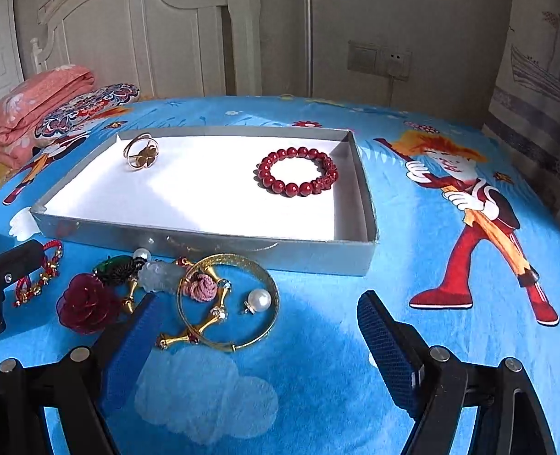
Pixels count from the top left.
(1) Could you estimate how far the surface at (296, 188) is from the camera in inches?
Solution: Approx. 9.4 inches
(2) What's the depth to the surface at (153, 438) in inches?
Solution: Approx. 4.0 inches
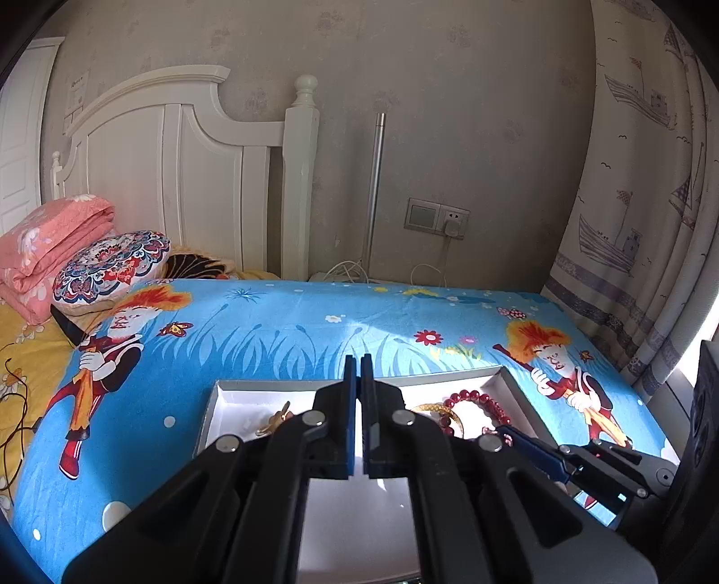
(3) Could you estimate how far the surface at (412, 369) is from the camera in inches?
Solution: Approx. 11.7 inches
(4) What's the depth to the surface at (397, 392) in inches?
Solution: Approx. 3.8 inches
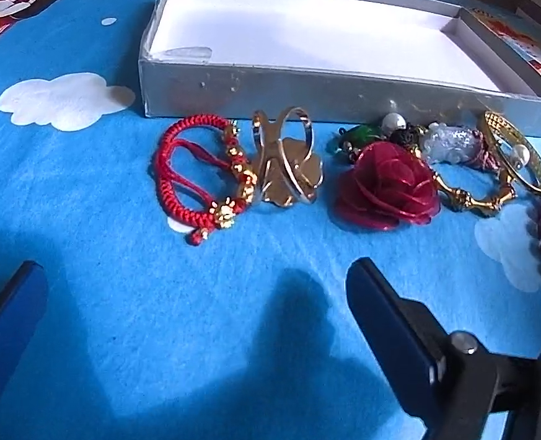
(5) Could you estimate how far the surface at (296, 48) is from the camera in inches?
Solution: Approx. 9.9 inches
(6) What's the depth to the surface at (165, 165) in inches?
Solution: Approx. 6.2 inches
